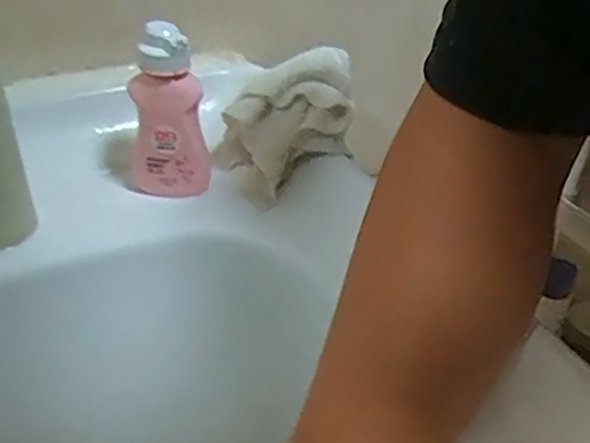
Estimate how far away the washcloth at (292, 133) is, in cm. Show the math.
Opposite edges: (275, 65), (274, 201)
Actual span ≈ 9.7 cm
Span in the image = √((275 − 274)² + (201 − 65)²) = 136 px
Focal length ≈ 660 px
Distance from the camera = focal length × actual span / span in the image = 660 × 9.7 / 136 = 47.1 cm
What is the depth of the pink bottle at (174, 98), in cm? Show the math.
Opposite edges: (165, 20), (172, 198)
Actual span ≈ 11.2 cm
Span in the image = √((172 − 165)² + (198 − 20)²) = 178 px
Distance from the camera = focal length × actual span / span in the image = 660 × 11.2 / 178 = 41.5 cm
